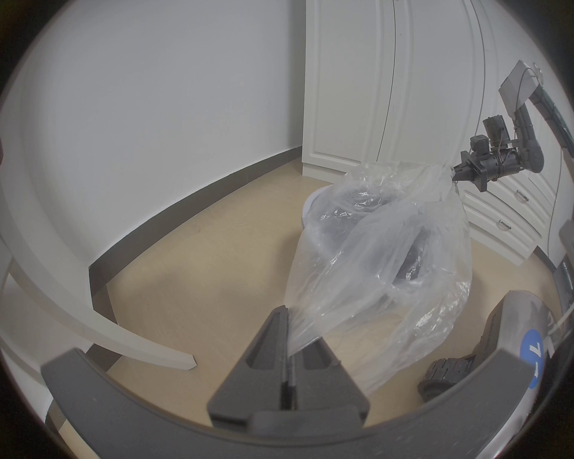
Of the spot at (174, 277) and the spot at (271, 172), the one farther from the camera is the spot at (271, 172).
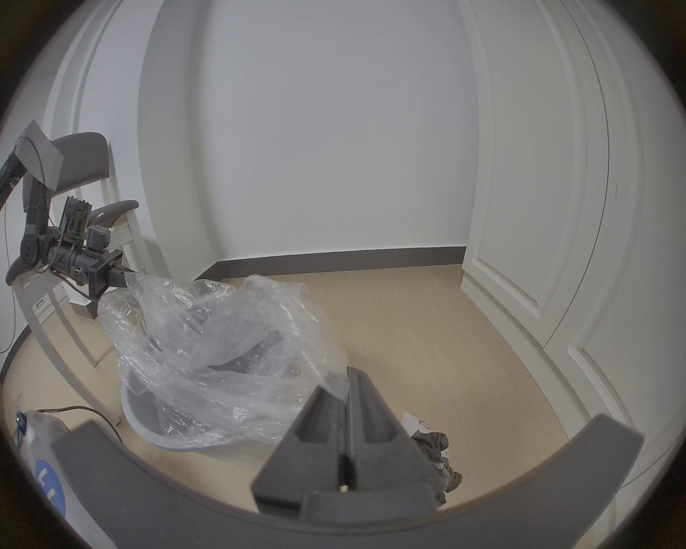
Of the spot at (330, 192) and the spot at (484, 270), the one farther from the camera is the spot at (330, 192).
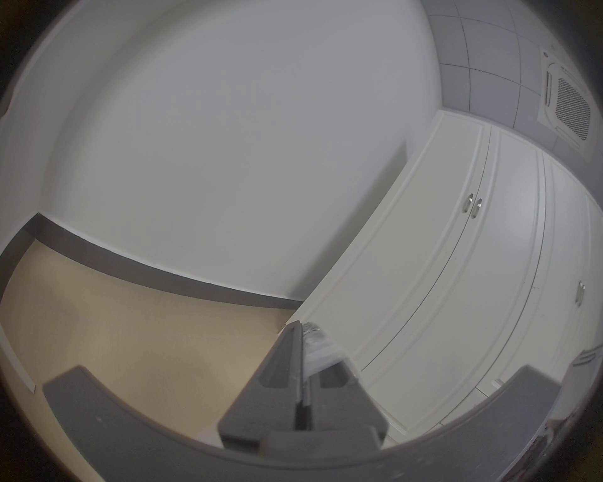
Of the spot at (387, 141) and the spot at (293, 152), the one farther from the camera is the spot at (387, 141).
